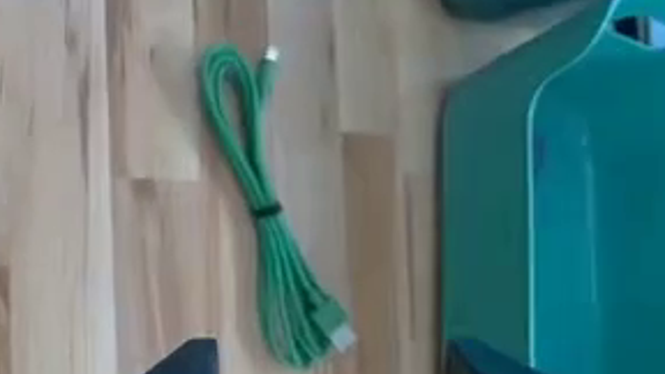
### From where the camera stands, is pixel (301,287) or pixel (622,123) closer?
Pixel (301,287).

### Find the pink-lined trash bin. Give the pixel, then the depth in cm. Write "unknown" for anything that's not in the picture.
unknown

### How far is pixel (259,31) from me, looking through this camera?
Approx. 38.5 centimeters.

